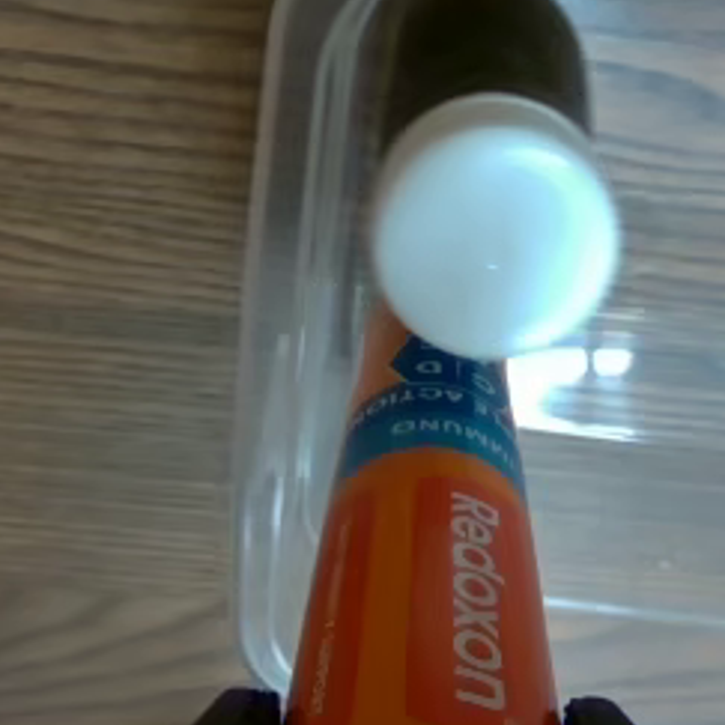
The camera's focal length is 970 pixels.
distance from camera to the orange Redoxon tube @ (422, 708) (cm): 8.0
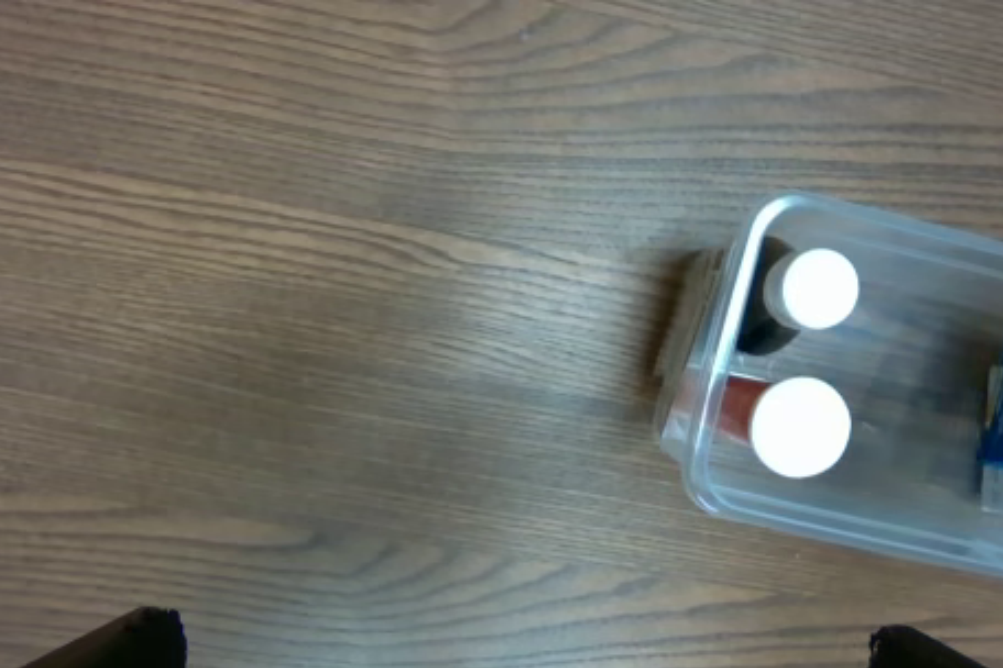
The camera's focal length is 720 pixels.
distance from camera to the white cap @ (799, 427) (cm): 24.2
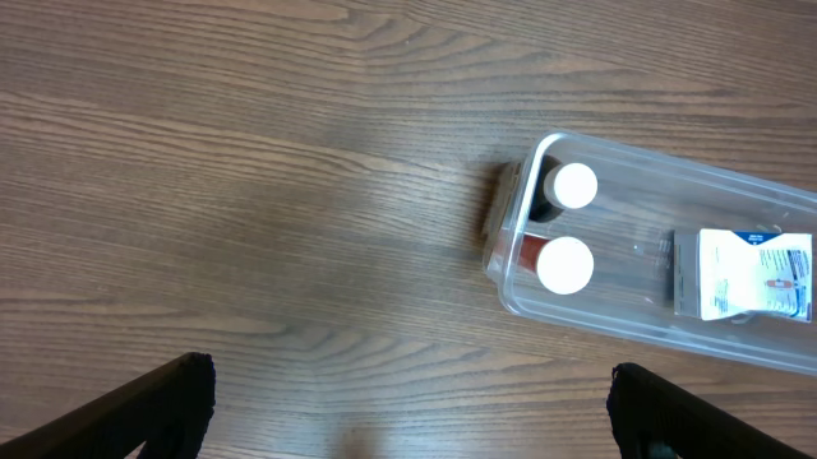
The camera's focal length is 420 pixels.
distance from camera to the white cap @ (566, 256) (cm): 24.6
